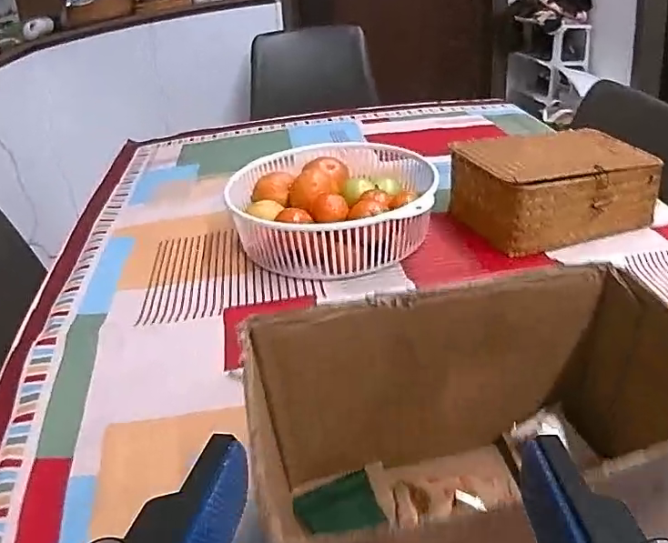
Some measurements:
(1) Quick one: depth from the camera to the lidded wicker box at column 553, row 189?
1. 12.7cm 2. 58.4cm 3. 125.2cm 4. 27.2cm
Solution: 2. 58.4cm
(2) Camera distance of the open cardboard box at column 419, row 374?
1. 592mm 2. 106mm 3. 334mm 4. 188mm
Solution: 3. 334mm
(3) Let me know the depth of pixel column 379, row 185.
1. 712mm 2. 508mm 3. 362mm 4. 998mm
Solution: 1. 712mm
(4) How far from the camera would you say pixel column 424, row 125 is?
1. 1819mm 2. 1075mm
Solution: 2. 1075mm
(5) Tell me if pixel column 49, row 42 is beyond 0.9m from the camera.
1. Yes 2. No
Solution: 1. Yes
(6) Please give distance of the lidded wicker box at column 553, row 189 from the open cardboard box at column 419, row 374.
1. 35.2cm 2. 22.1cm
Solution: 1. 35.2cm
